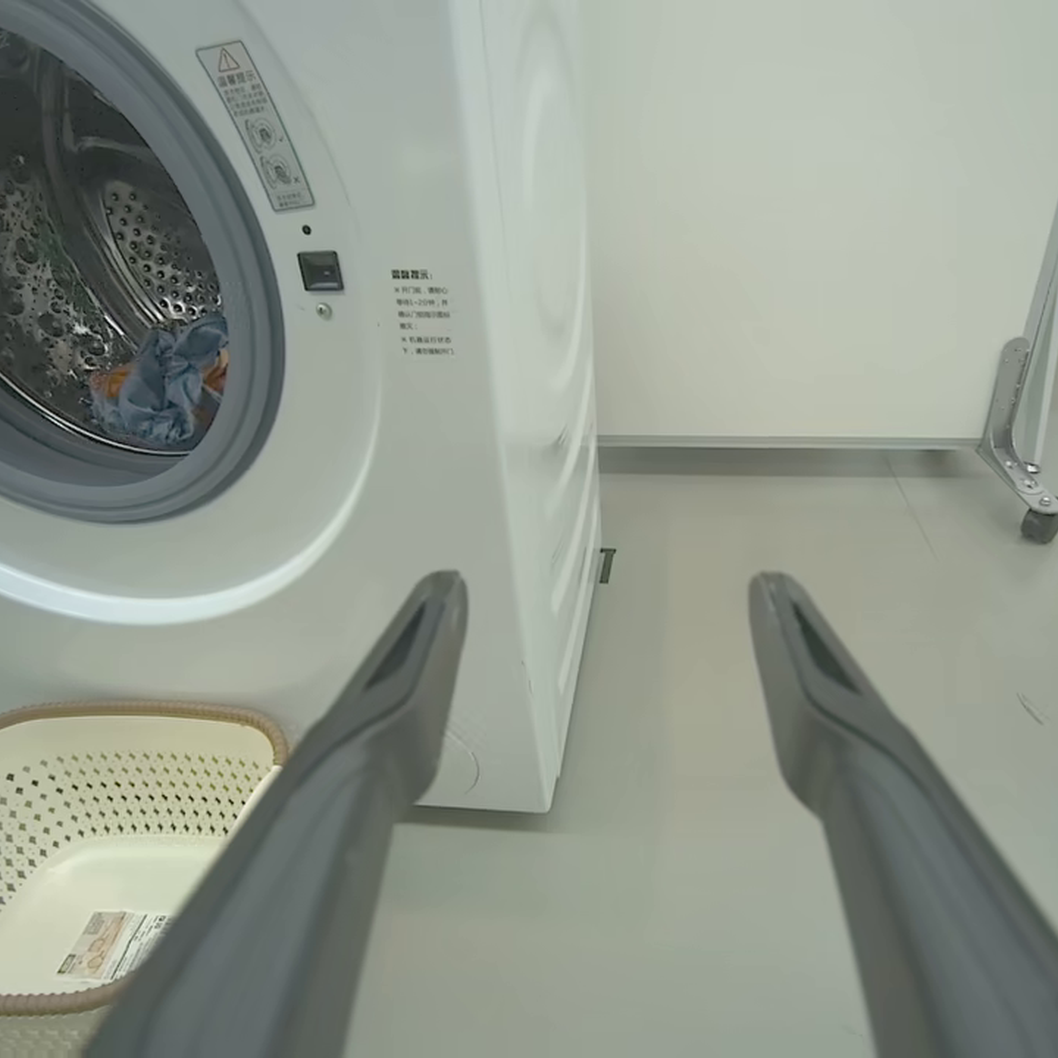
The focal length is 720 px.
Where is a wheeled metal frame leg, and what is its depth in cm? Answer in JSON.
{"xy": [1041, 526], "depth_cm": 97.5}
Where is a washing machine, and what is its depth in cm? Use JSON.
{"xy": [210, 188], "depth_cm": 38.9}
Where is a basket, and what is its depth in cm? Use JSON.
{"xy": [2, 908], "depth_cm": 58.4}
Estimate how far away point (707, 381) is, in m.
1.07
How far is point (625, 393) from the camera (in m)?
1.09
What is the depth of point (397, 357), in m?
0.41
